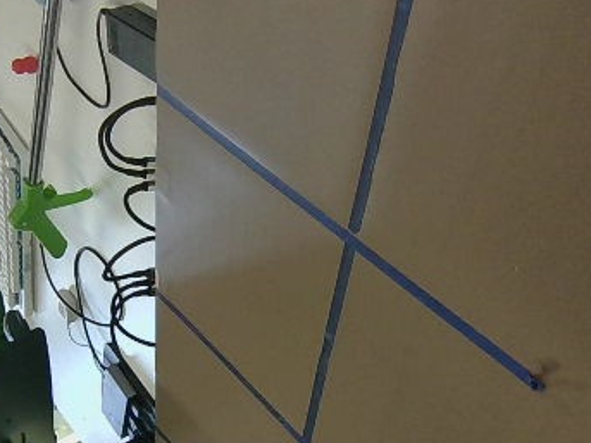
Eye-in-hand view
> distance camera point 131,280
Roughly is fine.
102 centimeters
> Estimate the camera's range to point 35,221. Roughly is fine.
101 centimeters
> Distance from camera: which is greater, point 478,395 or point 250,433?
point 250,433
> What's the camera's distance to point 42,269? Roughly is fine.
133 centimeters
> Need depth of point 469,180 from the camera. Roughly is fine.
46 centimeters
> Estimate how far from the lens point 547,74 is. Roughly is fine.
41 centimeters
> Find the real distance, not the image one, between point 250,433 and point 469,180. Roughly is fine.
42 centimeters
